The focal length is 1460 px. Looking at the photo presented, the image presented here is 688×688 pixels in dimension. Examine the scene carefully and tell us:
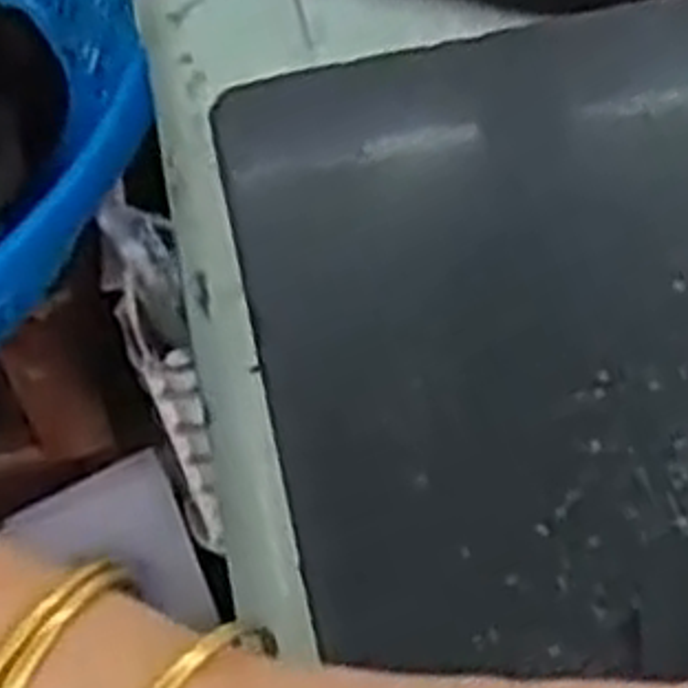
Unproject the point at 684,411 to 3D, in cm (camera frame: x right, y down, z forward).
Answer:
(8.1, 1.6, 34.9)

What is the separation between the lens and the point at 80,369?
840 mm

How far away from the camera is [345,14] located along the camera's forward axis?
48.0cm

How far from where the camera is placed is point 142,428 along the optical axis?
2.819ft

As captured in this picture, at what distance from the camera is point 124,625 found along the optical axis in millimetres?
267

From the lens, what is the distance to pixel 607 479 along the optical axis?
0.340 m

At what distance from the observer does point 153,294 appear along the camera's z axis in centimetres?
79.7

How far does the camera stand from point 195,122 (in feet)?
1.518

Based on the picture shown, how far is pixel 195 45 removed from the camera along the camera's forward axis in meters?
0.480

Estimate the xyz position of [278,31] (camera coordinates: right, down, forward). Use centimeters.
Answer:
(-2.2, -10.4, 48.1)

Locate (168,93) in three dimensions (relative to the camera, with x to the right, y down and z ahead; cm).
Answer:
(-5.7, -8.2, 47.1)

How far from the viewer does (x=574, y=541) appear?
33.4cm
